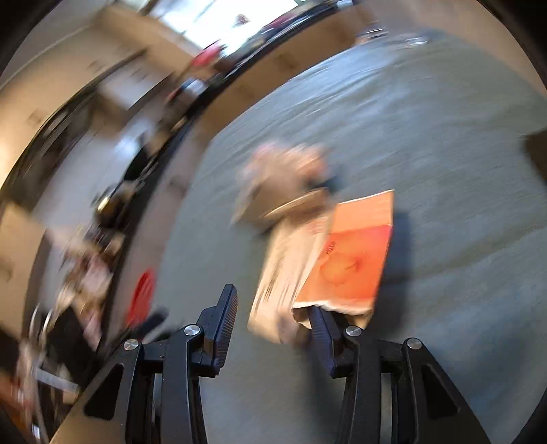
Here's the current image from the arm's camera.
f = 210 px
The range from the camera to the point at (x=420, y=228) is 11 centimetres.
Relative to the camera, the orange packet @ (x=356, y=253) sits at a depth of 11 centimetres.
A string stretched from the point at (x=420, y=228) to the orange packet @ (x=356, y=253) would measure 5 centimetres.
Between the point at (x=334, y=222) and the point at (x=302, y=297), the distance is 6 centimetres.
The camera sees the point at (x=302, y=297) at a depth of 11 centimetres.
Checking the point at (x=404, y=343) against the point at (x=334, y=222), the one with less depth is the point at (x=404, y=343).
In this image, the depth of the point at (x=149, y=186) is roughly 98 centimetres.
